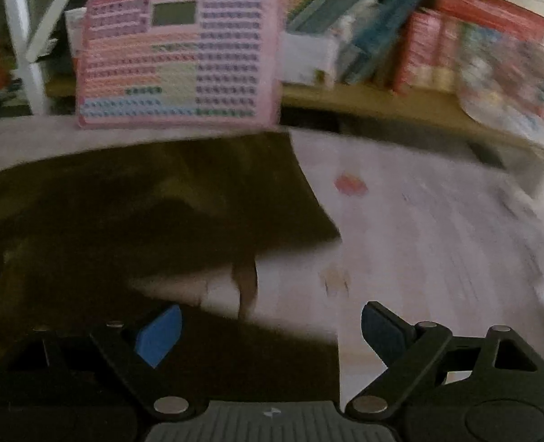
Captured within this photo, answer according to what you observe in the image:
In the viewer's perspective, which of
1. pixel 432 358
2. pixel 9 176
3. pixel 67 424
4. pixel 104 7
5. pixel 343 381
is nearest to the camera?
pixel 67 424

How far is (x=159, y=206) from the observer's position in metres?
0.30

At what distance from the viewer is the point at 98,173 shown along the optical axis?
0.34m

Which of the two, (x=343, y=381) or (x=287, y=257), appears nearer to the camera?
(x=343, y=381)

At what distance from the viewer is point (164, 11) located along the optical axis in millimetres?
399

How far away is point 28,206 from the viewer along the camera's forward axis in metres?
0.29

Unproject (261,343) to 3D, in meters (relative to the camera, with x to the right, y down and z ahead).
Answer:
(-0.007, 0.085, 0.223)

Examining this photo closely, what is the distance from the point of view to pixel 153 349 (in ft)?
0.31

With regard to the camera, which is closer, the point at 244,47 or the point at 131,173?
the point at 131,173

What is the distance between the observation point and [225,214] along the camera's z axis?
0.30m

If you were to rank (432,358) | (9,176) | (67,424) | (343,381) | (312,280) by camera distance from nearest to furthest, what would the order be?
(67,424) < (432,358) < (343,381) < (312,280) < (9,176)

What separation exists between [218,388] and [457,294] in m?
0.22

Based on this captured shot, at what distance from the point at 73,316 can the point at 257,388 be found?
14.4cm

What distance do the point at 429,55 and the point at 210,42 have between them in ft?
1.13

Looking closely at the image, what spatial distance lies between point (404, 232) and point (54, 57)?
653mm

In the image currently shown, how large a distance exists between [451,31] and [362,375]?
52.6cm

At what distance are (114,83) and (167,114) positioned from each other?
101 millimetres

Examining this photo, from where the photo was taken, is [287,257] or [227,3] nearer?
[287,257]

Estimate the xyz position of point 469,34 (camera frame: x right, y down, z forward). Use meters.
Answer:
(0.333, -0.315, 0.430)

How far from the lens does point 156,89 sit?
1.428 ft

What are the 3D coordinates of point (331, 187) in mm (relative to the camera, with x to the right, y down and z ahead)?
(66, -37, 367)

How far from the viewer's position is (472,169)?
1.361 feet

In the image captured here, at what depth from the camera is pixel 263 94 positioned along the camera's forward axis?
434 millimetres
